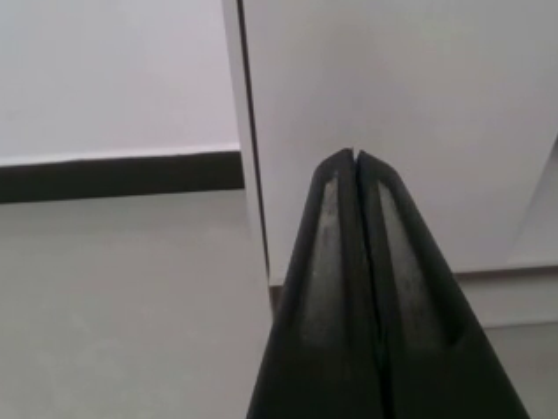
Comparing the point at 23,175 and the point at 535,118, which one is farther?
the point at 23,175

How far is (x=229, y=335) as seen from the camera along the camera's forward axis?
2.022 feet

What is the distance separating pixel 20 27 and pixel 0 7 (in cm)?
2.3

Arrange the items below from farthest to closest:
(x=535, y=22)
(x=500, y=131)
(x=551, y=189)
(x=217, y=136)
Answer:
1. (x=217, y=136)
2. (x=551, y=189)
3. (x=500, y=131)
4. (x=535, y=22)

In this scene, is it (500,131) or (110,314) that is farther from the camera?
(110,314)

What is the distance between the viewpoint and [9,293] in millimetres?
656

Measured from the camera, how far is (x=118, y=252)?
2.227 ft

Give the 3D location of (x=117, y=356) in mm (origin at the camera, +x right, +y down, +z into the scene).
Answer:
(-169, 152, 608)

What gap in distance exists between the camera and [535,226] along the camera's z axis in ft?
1.754

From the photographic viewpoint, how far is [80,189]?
700mm

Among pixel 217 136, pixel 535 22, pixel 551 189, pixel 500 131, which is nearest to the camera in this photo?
pixel 535 22

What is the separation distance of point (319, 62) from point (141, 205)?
43.5 centimetres

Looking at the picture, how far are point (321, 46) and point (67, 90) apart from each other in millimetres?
386

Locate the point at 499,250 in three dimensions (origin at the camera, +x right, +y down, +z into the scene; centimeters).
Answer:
(18.9, 3.5, 48.7)

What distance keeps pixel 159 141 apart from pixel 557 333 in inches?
19.43

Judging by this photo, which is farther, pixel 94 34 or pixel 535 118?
pixel 94 34

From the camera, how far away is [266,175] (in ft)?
1.305

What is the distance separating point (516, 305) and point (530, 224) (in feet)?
0.399

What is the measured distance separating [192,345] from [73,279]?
0.541 feet

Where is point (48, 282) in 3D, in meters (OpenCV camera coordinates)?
(-0.261, 0.082, 0.661)

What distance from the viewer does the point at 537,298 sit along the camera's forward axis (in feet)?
2.025

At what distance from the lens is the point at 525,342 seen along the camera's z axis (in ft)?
1.988

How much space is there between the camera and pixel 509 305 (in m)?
0.615
